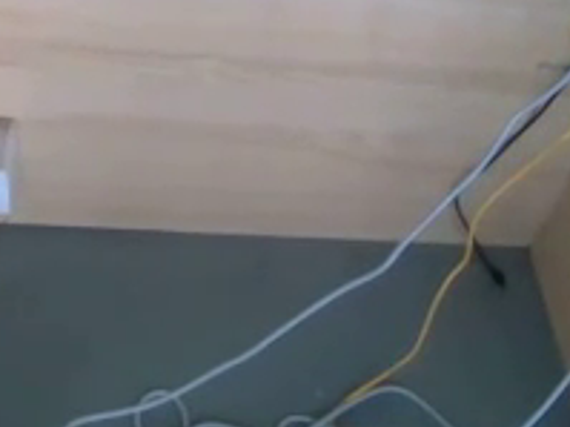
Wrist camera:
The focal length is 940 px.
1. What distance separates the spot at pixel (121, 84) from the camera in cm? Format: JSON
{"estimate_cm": 105.8}
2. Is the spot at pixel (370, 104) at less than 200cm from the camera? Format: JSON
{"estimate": true}
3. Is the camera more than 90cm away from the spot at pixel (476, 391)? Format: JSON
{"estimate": true}
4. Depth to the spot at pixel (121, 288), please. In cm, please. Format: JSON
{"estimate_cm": 119.7}
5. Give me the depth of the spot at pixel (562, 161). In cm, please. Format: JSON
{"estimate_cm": 122.7}
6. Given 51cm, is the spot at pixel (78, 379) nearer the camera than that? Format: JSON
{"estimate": false}
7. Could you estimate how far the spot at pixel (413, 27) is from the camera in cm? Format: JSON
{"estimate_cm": 104.3}
